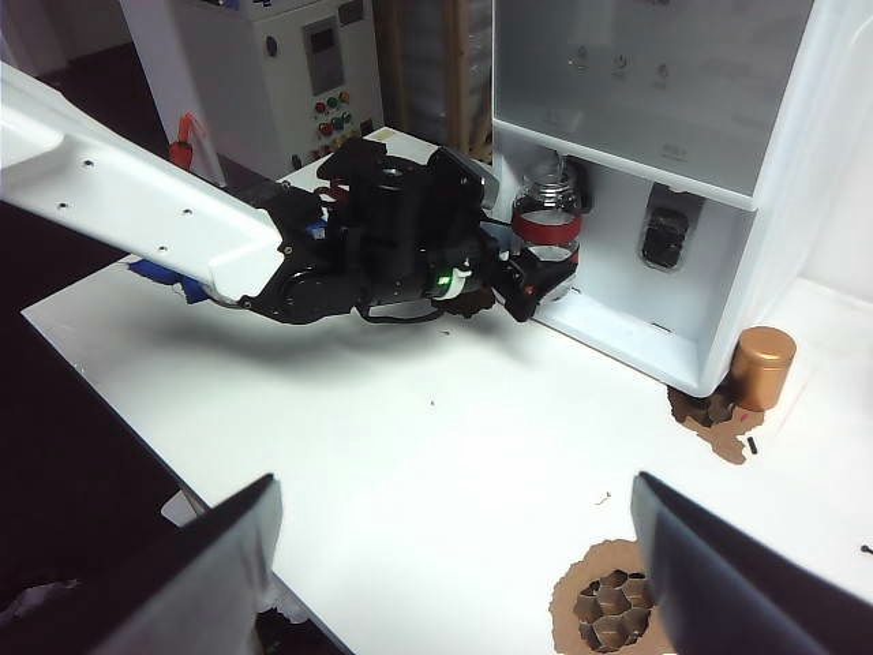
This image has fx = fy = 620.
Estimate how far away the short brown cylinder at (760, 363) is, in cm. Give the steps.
Actual size ≈ 7.6 cm
Endpoints: (745, 407), (773, 329)
Size in the image = √((773 − 745)² + (407 − 329)²) = 83 px
Depth = focal length × actual size / size in the image = 620 × 7.6 / 83 = 56.8 cm
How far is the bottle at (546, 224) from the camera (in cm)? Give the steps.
Actual size ≈ 8.9 cm
Endpoints: (545, 261), (549, 160)
Size in the image = √((549 − 545)² + (261 − 160)²) = 101 px
Depth = focal length × actual size / size in the image = 620 × 8.9 / 101 = 54.6 cm
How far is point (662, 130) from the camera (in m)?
0.443
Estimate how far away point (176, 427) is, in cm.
59.1
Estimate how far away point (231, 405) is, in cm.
60.6
